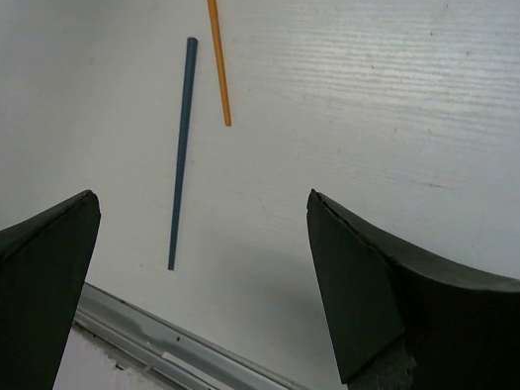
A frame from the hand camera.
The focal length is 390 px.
Ignoring sideways offset, the blue chopstick at pixel (191,50) is ahead of the fingertips along the tool axis by 17.9cm.
For the fingers to line up with the blue chopstick at pixel (191,50), the hand should shift 1.7cm left.
Relative to the camera, the orange chopstick at pixel (219,46) sits at a depth of 29.9cm.
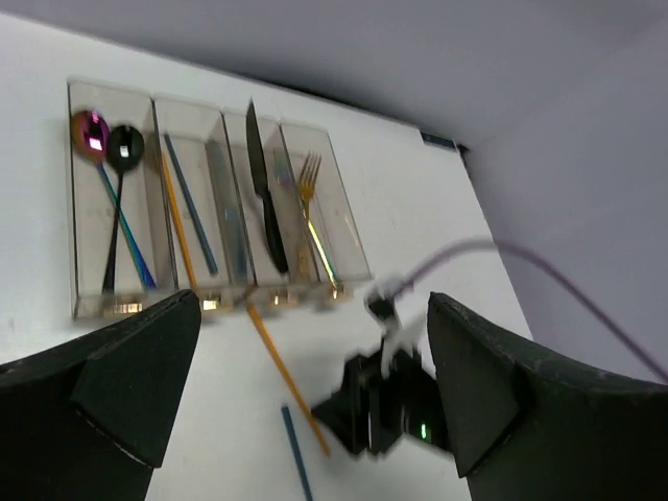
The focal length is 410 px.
Ignoring sideways offset, the black knife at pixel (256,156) is ahead of the fingertips along the tool axis by 32.9cm.
For the fingers to line up with the orange chopstick at pixel (254,313), the hand should shift 7.7cm left.
Relative to the camera, the orange chopstick at pixel (254,313) sits at a depth of 46.2cm.
